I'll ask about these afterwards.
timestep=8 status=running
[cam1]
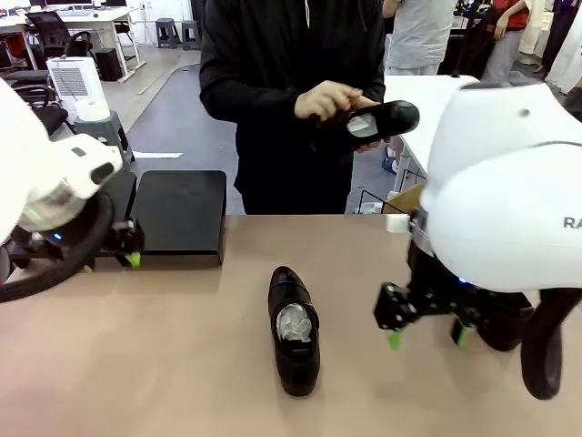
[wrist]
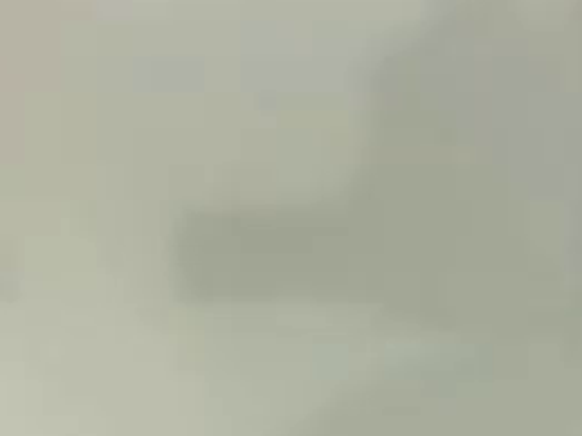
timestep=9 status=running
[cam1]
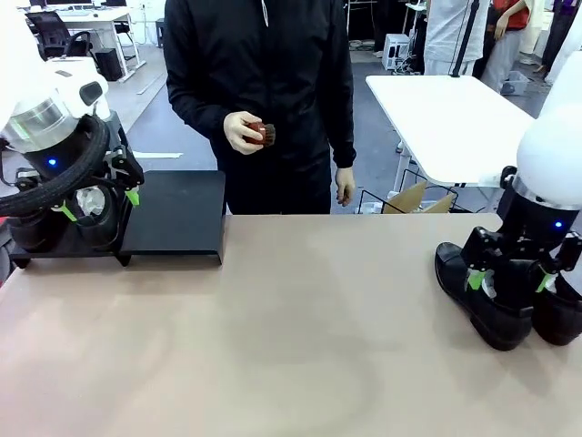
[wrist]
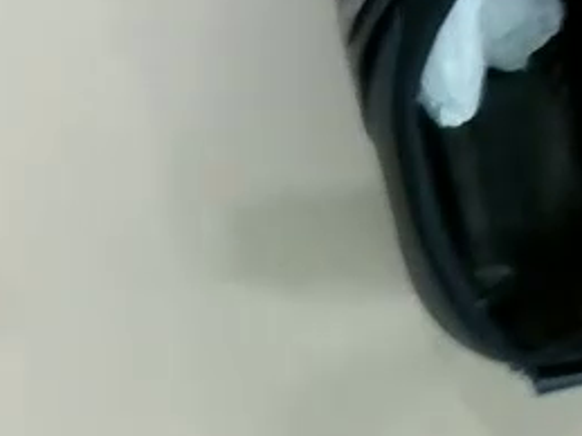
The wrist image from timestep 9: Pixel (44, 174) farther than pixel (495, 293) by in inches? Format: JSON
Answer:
{"estimate_in": 2.9}
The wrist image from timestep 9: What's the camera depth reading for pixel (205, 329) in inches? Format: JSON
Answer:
{"estimate_in": 12.0}
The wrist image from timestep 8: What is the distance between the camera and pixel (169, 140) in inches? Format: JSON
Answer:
{"estimate_in": 10.2}
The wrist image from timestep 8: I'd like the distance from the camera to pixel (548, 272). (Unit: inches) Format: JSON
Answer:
{"estimate_in": 10.7}
